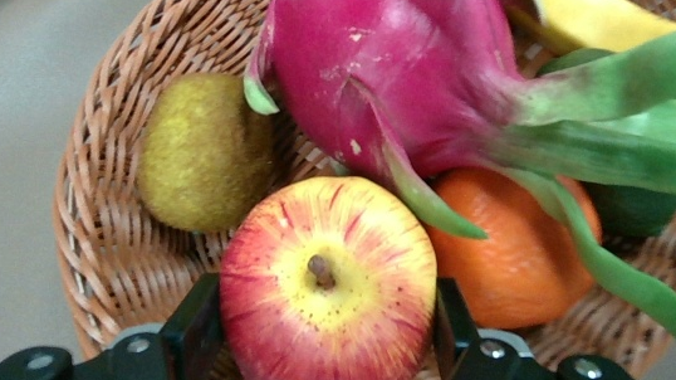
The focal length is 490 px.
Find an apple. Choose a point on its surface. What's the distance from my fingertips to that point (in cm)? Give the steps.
Where the fingertips would meet: pixel (329, 315), depth ≈ 16.4 cm
Apple: pixel (328, 271), depth ≈ 13.6 cm
Ahead = object depth - fingertip depth = 13.6 - 16.4 = -2.8 cm
Right of the fingertips ≈ 0.2 cm
Down from the fingertips ≈ -2.3 cm
Total distance = sqrt(ahead^2 + right^2 + down^2) = sqrt((-2.8)^2 + 0.2^2 + (-2.3)^2) = 3.6 cm
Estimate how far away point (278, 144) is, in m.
0.249
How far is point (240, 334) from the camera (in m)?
0.137
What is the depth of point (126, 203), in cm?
19.9
